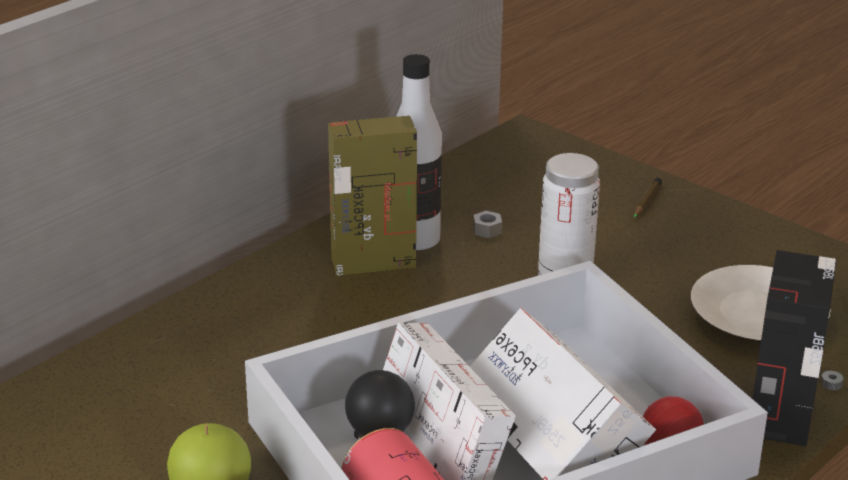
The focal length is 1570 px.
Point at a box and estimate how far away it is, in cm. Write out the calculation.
Location: (793, 343)
Opposite edges: (775, 440), (806, 254)
Span in the image = √((806 − 775)² + (440 − 254)²) = 189 px
Physical span ≈ 18.5 cm
Depth = focal length × physical span / span in the image = 1570 × 18.5 / 189 = 153.7 cm
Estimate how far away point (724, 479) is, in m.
1.484
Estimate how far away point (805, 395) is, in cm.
151.3
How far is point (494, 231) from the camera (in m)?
1.875
